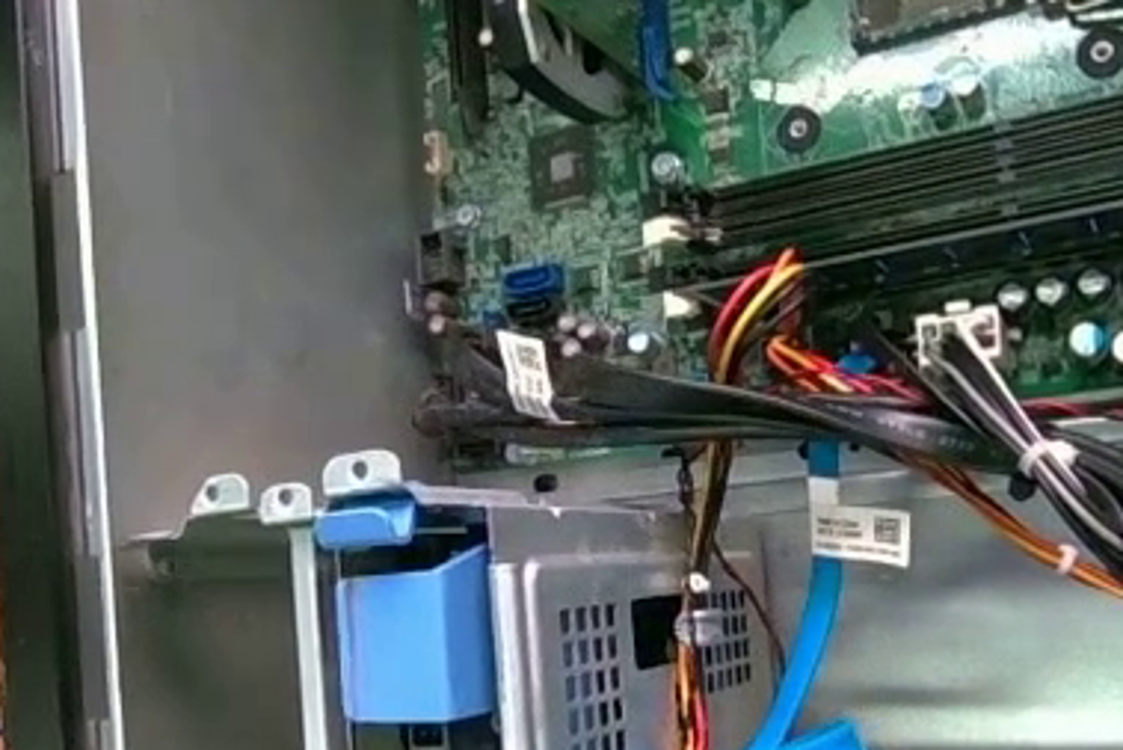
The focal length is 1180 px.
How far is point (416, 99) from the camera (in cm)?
37.0
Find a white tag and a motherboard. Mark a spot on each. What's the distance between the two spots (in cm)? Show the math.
White tag: at (522, 354), depth ≈ 26.6 cm
Motherboard: at (1023, 78), depth ≈ 28.5 cm
Difference in the image plane ≈ 14.1 cm
Depth difference = 28.5 - 26.6 = 1.9 cm
Total distance = sqrt(difference in the image plane^2 + depth difference^2) = sqrt(14.1^2 + 1.9^2) = 14.2 cm
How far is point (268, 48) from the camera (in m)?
0.308
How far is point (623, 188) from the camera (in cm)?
33.8
